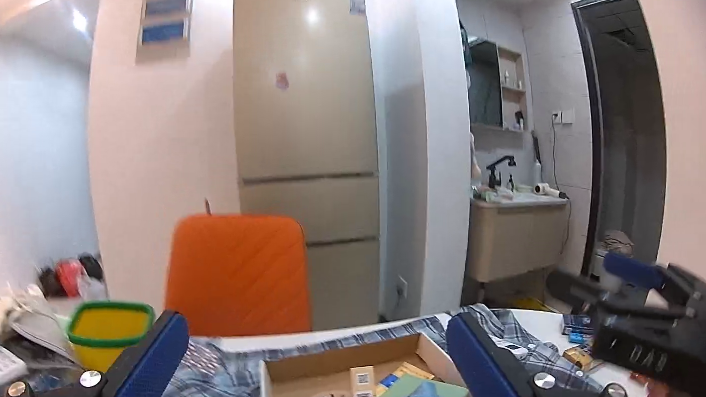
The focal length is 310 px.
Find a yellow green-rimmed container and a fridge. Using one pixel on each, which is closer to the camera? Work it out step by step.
Yellow green-rimmed container: pixel (102, 329), depth ≈ 38.1 cm
Fridge: pixel (306, 134), depth ≈ 106.4 cm
Comparison: 38.1 < 106.4
Closer: yellow green-rimmed container
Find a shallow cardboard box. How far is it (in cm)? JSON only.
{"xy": [292, 379], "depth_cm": 38.8}
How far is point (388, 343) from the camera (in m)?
0.42
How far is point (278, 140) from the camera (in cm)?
105.3
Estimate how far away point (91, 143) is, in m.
1.37
